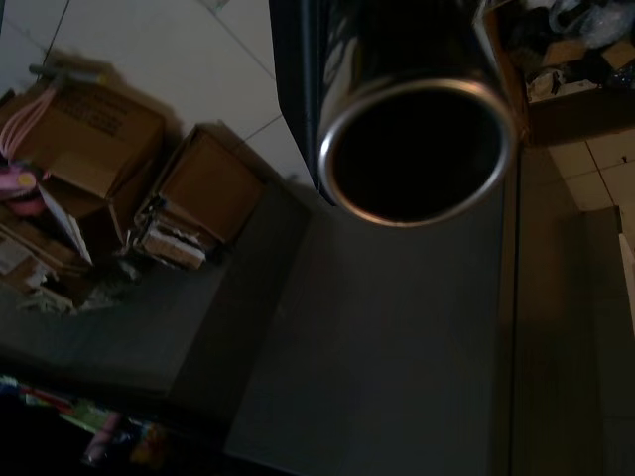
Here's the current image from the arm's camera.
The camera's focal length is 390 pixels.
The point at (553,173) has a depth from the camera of 93 cm.
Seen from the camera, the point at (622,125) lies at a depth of 70 cm.
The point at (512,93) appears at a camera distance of 73 cm.
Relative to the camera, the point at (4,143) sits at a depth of 105 cm.
